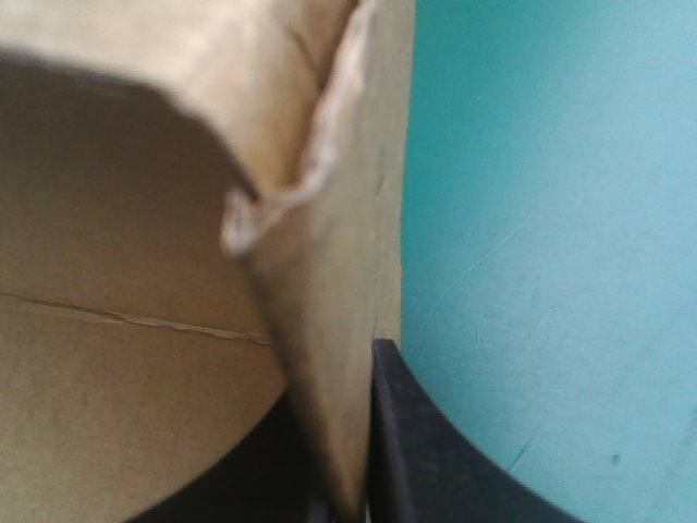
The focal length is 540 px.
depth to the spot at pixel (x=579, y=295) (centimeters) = 26
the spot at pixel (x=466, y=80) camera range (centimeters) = 34
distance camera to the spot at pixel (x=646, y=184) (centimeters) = 28
